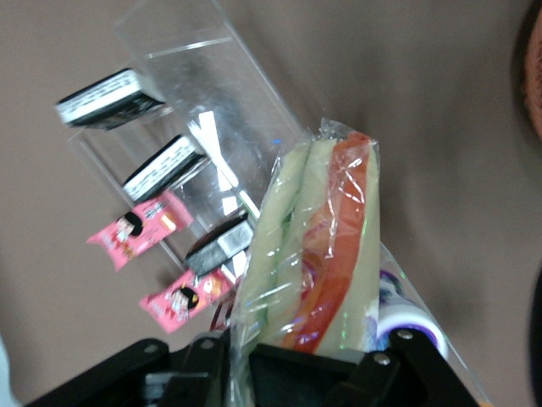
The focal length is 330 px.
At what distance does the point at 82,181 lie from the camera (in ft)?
1.445

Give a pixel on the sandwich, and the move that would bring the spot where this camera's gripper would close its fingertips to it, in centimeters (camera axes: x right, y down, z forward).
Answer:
(318, 247), offset (2.9, -3.4, -0.9)

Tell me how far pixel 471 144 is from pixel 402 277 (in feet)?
0.738

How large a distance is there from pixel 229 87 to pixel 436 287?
0.382m

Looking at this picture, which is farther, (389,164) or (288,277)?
(389,164)

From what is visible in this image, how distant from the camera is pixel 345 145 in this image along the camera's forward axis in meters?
0.165

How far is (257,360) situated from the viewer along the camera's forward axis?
0.348 feet

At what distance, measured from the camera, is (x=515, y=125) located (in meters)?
0.397

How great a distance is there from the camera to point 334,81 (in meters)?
0.397

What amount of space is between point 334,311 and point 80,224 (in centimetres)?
44.0

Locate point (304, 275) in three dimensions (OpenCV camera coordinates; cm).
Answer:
(1.3, 3.1, 14.1)

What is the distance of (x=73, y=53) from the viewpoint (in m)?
0.405

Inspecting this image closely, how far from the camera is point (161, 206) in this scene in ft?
1.237

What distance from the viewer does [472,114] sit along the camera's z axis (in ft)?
1.302

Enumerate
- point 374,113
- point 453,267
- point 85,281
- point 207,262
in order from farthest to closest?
point 85,281, point 453,267, point 374,113, point 207,262

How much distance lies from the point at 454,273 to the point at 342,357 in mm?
410

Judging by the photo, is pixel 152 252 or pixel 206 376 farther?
pixel 152 252

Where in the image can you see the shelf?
[196, 126]

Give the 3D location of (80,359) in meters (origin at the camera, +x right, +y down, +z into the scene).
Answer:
(-0.303, 0.241, 0.502)
